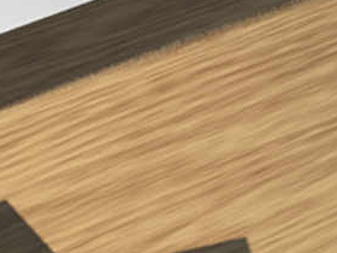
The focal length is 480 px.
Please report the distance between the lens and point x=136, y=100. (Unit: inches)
The depth is 10.4 inches.
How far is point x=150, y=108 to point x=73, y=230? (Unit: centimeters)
7.7 centimeters
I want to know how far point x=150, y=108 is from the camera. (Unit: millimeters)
The camera is 264 millimeters from point x=150, y=108.
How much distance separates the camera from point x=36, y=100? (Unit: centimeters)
25.5 centimeters or so.
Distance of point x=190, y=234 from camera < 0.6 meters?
Yep
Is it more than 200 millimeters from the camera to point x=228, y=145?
Yep
